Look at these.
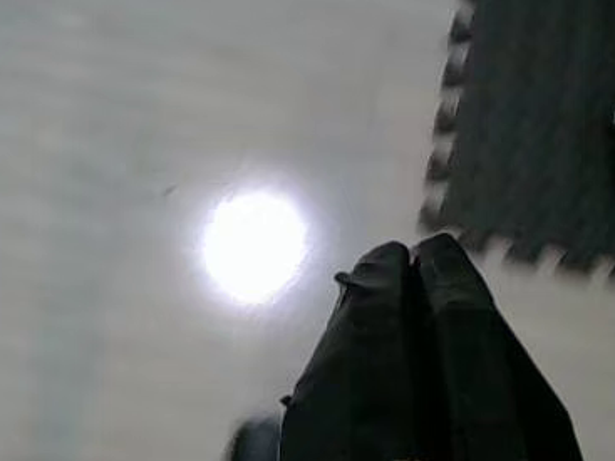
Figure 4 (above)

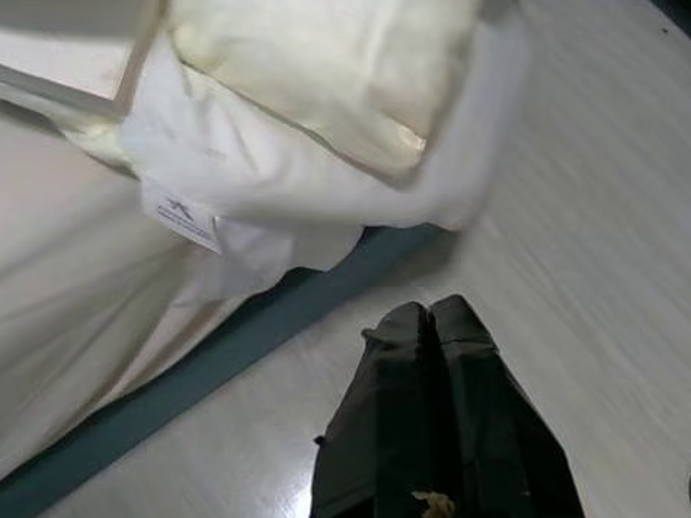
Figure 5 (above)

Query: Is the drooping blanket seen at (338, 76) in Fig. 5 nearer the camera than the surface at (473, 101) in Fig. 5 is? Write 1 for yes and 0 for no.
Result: 1
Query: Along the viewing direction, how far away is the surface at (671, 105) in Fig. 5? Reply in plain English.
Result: The surface at (671, 105) in Fig. 5 lies at roughly 33.5 inches from the camera.
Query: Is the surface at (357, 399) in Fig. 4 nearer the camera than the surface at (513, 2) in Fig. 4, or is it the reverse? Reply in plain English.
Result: From the camera's viewpoint, the closer of the surface at (357, 399) in Fig. 4 and the surface at (513, 2) in Fig. 4 is the surface at (357, 399) in Fig. 4.
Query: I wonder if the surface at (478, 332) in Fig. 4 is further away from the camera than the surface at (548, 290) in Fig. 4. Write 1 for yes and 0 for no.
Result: 0
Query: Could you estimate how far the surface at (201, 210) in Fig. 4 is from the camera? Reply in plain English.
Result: In camera coordinates, the surface at (201, 210) in Fig. 4 has a depth of 28.3 inches.
